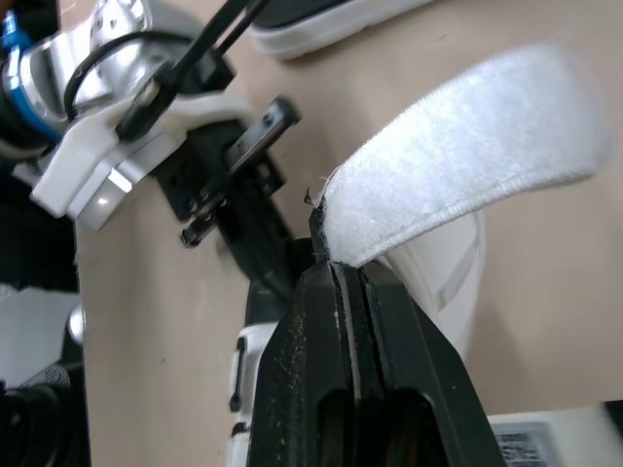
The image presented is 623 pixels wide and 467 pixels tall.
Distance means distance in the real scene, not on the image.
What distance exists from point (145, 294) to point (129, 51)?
0.569 feet

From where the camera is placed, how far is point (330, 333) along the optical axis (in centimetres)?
6.3

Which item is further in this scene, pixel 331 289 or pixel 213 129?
pixel 213 129

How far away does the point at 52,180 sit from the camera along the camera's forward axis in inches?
5.81

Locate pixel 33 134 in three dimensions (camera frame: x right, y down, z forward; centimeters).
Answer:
(-19.7, -7.4, 26.6)

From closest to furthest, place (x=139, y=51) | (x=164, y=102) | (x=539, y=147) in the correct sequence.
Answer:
(x=539, y=147)
(x=164, y=102)
(x=139, y=51)

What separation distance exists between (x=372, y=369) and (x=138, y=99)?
13.1 centimetres

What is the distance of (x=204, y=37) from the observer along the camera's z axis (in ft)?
0.432

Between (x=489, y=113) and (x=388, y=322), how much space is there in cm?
4.1

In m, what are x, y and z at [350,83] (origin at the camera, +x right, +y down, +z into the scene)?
(0.027, -0.108, 0.263)

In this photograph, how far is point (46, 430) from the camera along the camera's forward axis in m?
0.324

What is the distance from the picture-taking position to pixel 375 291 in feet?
0.232

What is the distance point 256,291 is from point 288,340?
0.432 feet

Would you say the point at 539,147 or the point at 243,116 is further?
the point at 243,116

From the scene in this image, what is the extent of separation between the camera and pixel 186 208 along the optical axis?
189 millimetres

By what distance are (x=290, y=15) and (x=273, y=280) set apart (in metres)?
0.185

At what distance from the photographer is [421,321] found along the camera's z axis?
67mm

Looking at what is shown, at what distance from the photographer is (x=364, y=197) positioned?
8.0cm

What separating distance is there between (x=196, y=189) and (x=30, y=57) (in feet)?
0.537

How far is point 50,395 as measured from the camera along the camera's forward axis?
1.124ft

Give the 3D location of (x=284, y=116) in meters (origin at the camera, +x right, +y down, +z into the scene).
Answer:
(-0.012, -0.054, 0.168)

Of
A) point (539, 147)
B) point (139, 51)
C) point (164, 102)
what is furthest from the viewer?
point (139, 51)

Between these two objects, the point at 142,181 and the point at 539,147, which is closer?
the point at 539,147
